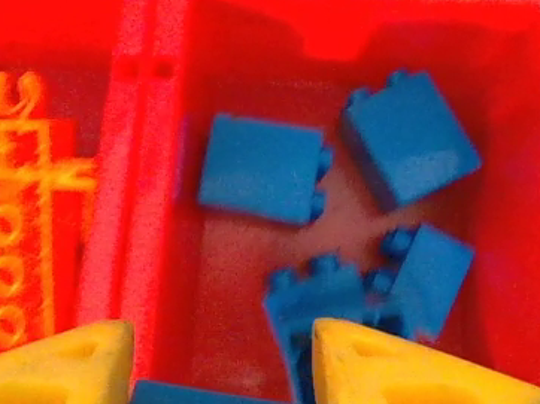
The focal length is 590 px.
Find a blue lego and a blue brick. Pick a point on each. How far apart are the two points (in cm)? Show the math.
Blue lego: pixel (264, 166), depth ≈ 19.8 cm
Blue brick: pixel (436, 260), depth ≈ 18.8 cm
Difference in the image plane ≈ 6.3 cm
Depth difference = 19.8 − 18.8 = 1.0 cm
Straight-line distance = √(difference in the image plane² + depth difference²) = √(6.3² + 1.0²) = 6.4 cm
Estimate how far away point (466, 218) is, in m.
0.214
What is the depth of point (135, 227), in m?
0.153
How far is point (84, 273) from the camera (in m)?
0.152
